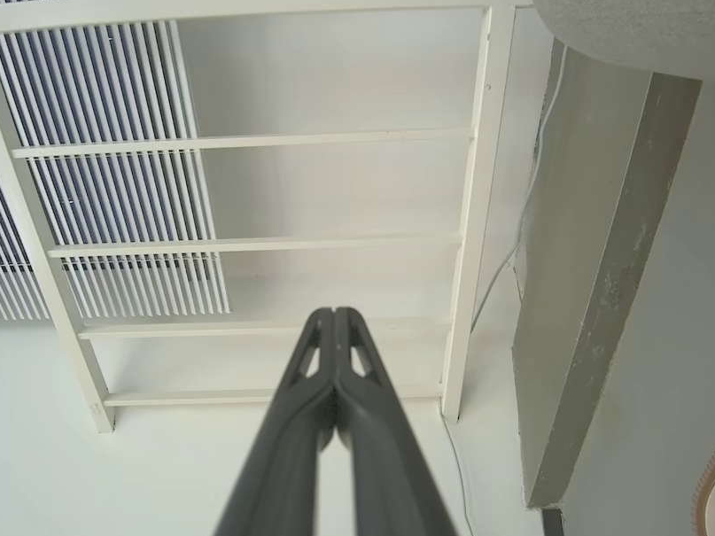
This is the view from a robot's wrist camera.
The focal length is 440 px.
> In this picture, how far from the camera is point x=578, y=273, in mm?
776 mm
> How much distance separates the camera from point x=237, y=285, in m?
1.109 m
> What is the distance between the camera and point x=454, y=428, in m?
1.032 m
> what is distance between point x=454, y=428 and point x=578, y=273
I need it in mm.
476 mm
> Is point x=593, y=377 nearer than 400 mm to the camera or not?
No
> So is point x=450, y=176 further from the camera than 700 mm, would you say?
Yes
